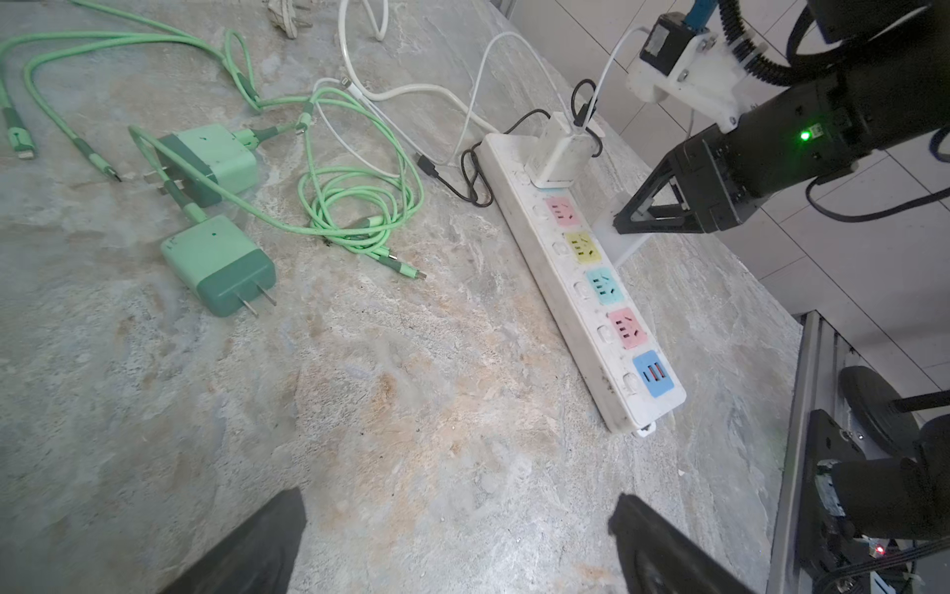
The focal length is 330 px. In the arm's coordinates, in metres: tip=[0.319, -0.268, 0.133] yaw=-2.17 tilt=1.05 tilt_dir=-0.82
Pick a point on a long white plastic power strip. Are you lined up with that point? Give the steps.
Long white plastic power strip: at (635, 386)
Spot straight below the gripper: (380, 521)
Gap right in the image ≈ 0.196 m
Gap up in the image ≈ 0.089 m
Image right, in the arm's axes = (cos(yaw), sin(yaw)) = (cos(-2.17), sin(-2.17)) = (-0.564, -0.826)
Image up, in the arm's axes = (-sin(yaw), cos(yaw)) = (0.826, -0.564)
Move = gap right × image right + gap up × image up = 0.196 × (-0.564, -0.826) + 0.089 × (0.826, -0.564) = (-0.037, -0.212) m
Target = tip + move = (0.319, -0.268) + (-0.037, -0.212) = (0.282, -0.480) m
Distance to move = √((-0.037)² + (-0.212)²) = 0.215 m
Lined up (within 0.02 m)? 0.215 ≥ 0.02, so no
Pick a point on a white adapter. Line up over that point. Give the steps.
White adapter: at (565, 147)
Spot straight below the gripper: (380, 521)
Gap right in the image ≈ 0.126 m
Gap up in the image ≈ 0.280 m
Image right, in the arm's axes = (cos(yaw), sin(yaw)) = (cos(-2.17), sin(-2.17)) = (-0.564, -0.826)
Image up, in the arm's axes = (-sin(yaw), cos(yaw)) = (0.826, -0.564)
Move = gap right × image right + gap up × image up = 0.126 × (-0.564, -0.826) + 0.280 × (0.826, -0.564) = (0.160, -0.262) m
Target = tip + move = (0.319, -0.268) + (0.160, -0.262) = (0.479, -0.530) m
Distance to move = √(0.160² + (-0.262)²) = 0.307 m
Lined up before the move (within 0.02 m)? 0.307 ≥ 0.02, so no
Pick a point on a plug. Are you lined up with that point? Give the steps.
Plug: at (225, 269)
Spot straight below the gripper: (380, 521)
Gap right in the image ≈ -0.110 m
Gap up in the image ≈ 0.121 m
Image right, in the arm's axes = (cos(yaw), sin(yaw)) = (cos(-2.17), sin(-2.17)) = (-0.564, -0.826)
Image up, in the arm's axes = (-sin(yaw), cos(yaw)) = (0.826, -0.564)
Move = gap right × image right + gap up × image up = -0.110 × (-0.564, -0.826) + 0.121 × (0.826, -0.564) = (0.162, 0.023) m
Target = tip + move = (0.319, -0.268) + (0.162, 0.023) = (0.481, -0.245) m
Distance to move = √(0.162² + 0.023²) = 0.164 m
Lined up (within 0.02 m)? 0.164 ≥ 0.02, so no
